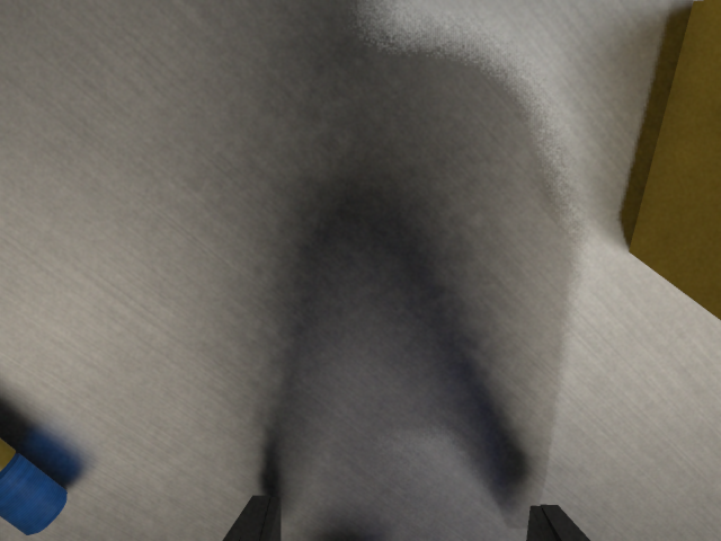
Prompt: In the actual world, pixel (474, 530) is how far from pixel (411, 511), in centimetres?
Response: 1.5

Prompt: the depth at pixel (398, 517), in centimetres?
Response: 11.4

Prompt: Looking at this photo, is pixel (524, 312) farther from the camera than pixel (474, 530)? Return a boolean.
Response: False

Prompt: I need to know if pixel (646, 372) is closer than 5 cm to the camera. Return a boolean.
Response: False

